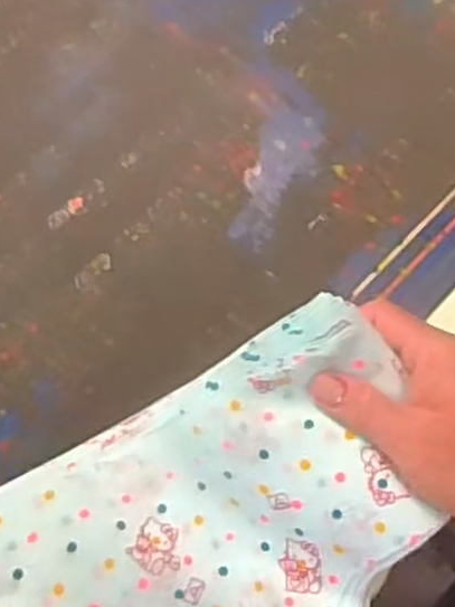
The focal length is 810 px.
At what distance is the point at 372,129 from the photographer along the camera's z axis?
643 mm

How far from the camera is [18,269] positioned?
63.9 cm

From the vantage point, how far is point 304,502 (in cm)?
43.4

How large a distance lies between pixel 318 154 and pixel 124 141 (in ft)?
0.51

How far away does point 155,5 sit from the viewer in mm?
694

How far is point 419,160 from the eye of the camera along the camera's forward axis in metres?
0.63

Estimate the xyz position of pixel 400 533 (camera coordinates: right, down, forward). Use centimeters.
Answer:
(9.1, 12.0, 42.0)

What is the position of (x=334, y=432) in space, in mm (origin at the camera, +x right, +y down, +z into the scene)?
(58, 68, 431)

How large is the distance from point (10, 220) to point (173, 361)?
174 millimetres

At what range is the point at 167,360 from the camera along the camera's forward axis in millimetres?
615

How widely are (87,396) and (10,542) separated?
7.06 inches

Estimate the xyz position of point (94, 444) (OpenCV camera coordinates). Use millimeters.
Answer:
(-80, 86, 510)

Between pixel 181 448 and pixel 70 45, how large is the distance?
38.9 cm

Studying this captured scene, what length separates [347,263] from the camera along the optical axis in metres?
0.61

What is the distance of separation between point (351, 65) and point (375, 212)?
0.13m

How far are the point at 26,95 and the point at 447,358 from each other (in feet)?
1.44

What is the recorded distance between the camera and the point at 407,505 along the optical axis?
0.42 metres

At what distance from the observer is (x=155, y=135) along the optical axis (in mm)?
658
